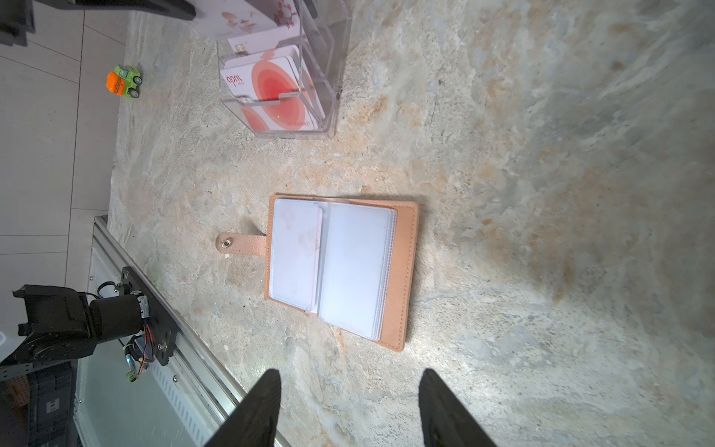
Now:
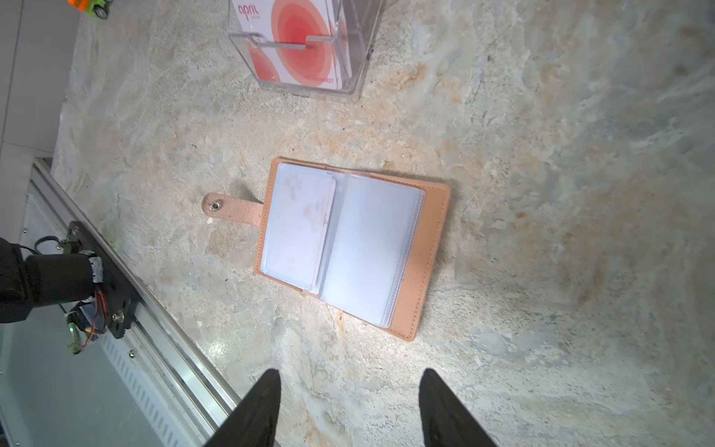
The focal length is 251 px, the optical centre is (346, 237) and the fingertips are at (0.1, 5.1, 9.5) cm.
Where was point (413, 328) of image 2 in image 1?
[400, 339]
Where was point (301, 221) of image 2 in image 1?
[297, 248]
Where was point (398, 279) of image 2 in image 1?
[382, 293]
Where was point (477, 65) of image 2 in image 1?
[430, 89]
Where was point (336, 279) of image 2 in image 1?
[330, 298]
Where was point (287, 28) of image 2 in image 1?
[266, 87]
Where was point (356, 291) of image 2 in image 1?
[348, 307]
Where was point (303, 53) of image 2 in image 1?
[281, 106]
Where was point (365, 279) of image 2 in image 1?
[355, 296]
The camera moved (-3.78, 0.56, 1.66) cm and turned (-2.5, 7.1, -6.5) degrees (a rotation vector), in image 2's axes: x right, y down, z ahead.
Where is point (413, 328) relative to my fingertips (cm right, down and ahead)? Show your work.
In image 1: (400, 339)
Lens distortion: small
With the camera's turn undone = (400, 339) rotated by (2.5, -7.1, 6.5) degrees = (357, 328)
Disparity in x = 357 - 413 = -56 px
Pixels from centre = 357 - 346 = 11 px
Depth = (focal length × move right - pixels from centre × move ahead) / disparity = (251 × (-3.78) - 11 × 1.66) / (-56) = (-948.78 - 18.26) / (-56) = -967.04 / (-56) = 17.3 cm
Right of the camera ≈ 4.6 cm
Down from the camera ≈ 5.8 cm
From the fingertips = (right, down, depth) - fingertips = (4.6, 5.8, 17.3) - (0.1, 5.1, 9.5) = (4.5, 0.7, 7.8) cm
Between the fingers? no
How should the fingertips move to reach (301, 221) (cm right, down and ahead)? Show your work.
In image 1: (297, 248)
Lens distortion: small
With the camera's turn undone = (297, 248) rotated by (2.5, -7.1, 6.5) degrees = (263, 230)
Disparity in x = 263 - 301 = -38 px
Pixels from centre = 263 - 346 = -83 px
Depth = (focal length × move right - pixels from centre × move ahead) / disparity = (251 × (-3.78) - (-83) × 1.66) / (-38) = (-948.78 - (-137.78)) / (-38) = -811 / (-38) = 21.3 cm
Right of the camera ≈ -3.9 cm
Down from the camera ≈ -1.2 cm
From the fingertips = (right, down, depth) - fingertips = (-3.9, -1.2, 21.3) - (0.1, 5.1, 9.5) = (-4.0, -6.3, 11.8) cm
Between the fingers? no
